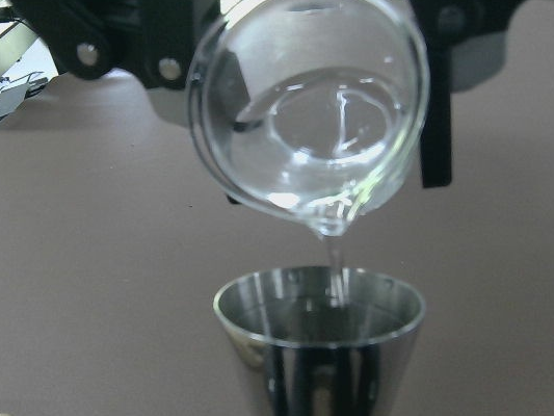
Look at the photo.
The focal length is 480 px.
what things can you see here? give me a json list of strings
["clear glass container", "shiny metal cup", "black gripper", "clear liquid", "brownish-grey surface"]

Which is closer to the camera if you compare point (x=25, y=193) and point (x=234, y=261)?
point (x=234, y=261)

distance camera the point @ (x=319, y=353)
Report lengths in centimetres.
9.5

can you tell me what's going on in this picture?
a black gripper is tipping a clear glass container so that clear liquid pours into a shiny metal cup below it.

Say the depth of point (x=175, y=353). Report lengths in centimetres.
31.0

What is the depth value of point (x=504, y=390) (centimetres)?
26.5

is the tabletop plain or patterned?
plain

